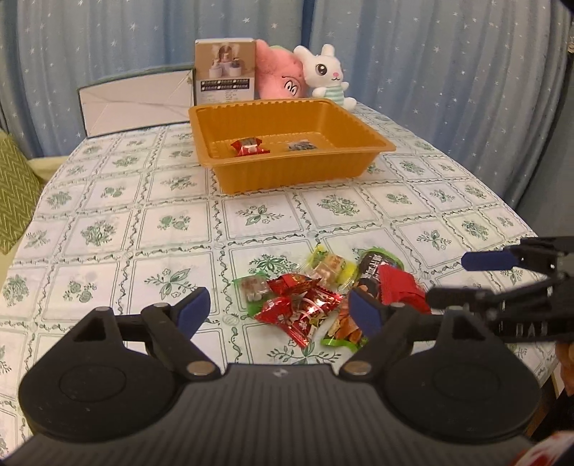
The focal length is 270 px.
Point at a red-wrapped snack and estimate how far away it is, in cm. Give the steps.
Pixel: (290, 284)
Endpoints: (269, 286), (318, 281)
Apparent size = √((318 - 269)² + (286 - 281)²) = 49 px
Real size ≈ 4.1 cm
Depth = focal length × real size / apparent size = 270 × 4.1 / 49 = 22.6 cm
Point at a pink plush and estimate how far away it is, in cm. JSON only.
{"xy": [278, 67], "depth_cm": 55.0}
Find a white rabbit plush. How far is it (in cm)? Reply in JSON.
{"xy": [321, 70], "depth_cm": 53.9}
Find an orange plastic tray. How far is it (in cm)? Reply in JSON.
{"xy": [339, 151], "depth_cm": 32.2}
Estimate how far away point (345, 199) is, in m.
0.349
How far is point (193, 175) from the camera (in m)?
0.373
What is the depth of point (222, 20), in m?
0.654
